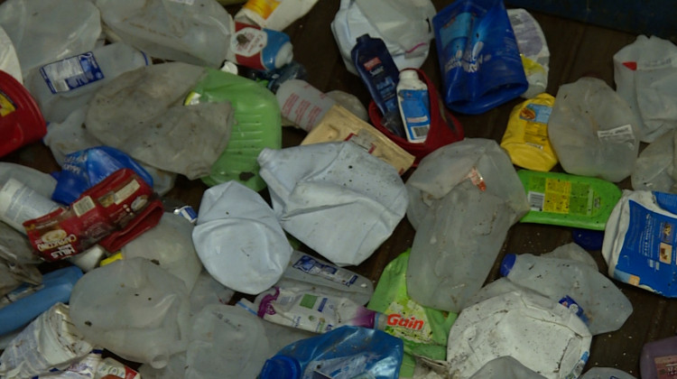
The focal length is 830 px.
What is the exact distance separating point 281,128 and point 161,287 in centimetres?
56

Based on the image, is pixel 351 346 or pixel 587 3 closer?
pixel 351 346

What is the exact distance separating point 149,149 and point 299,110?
0.42 metres

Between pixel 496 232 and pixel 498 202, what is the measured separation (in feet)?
0.25

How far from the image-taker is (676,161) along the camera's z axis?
7.19 ft

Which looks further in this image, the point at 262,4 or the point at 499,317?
the point at 262,4

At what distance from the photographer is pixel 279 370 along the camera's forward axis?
1.80m

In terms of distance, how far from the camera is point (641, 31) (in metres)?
2.42

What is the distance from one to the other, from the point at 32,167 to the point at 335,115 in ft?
2.73

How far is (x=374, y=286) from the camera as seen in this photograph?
7.06 ft

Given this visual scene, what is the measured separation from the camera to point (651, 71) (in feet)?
7.57

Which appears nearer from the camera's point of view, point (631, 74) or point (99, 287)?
point (99, 287)

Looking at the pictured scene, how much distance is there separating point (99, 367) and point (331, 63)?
106 centimetres

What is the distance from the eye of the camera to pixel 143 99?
7.04ft

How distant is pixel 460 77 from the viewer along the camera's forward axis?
89.7 inches

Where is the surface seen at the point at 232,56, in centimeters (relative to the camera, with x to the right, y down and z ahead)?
(-30, -37, 234)

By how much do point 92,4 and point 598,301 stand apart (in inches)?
61.8

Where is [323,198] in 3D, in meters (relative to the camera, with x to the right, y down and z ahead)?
(-0.04, 0.02, 2.06)

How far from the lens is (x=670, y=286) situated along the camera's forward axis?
2.08m

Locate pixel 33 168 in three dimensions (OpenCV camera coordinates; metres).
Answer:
(-0.83, -0.06, 2.25)

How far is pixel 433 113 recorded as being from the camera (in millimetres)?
2170
